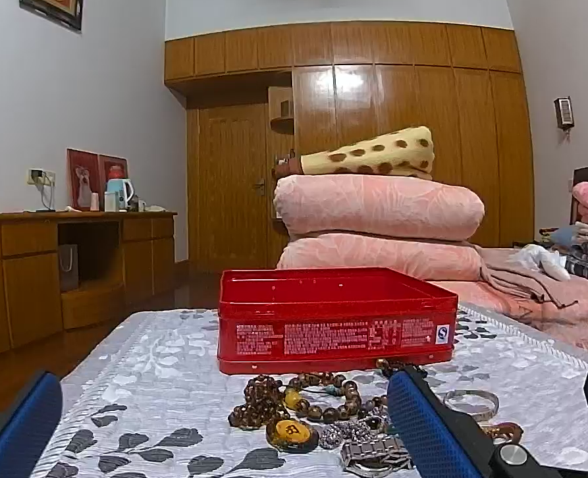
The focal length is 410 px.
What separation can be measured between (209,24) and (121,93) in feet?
4.413

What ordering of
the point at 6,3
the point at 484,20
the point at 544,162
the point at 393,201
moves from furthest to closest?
the point at 484,20 > the point at 544,162 > the point at 6,3 > the point at 393,201

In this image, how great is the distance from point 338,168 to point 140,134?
267.0cm

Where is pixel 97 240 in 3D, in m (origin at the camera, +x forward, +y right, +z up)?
(2.301, -1.208, -0.004)

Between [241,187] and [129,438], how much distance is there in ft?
13.300

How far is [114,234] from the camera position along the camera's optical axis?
2.306 metres

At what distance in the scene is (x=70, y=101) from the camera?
2.388 metres

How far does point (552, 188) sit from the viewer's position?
296.1 centimetres

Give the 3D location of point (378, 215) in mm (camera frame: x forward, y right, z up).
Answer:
(1172, 248, 69)

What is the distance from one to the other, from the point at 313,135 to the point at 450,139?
1.268 m

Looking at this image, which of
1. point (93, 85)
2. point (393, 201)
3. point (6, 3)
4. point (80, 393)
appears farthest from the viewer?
point (93, 85)

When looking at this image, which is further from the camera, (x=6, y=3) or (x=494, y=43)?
(x=494, y=43)

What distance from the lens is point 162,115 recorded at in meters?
3.750

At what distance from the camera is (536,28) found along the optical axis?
2.811 meters

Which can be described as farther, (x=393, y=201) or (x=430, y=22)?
(x=430, y=22)

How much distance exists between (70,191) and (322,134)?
2.213 meters

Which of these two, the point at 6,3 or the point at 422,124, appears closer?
the point at 6,3

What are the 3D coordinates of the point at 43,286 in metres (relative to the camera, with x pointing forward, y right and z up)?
(1.622, -1.162, -0.220)

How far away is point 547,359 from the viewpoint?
370 millimetres

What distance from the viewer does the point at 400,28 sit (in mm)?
3437

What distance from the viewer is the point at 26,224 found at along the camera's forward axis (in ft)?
4.979

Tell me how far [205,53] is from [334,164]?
3.110 metres

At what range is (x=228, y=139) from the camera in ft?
13.828
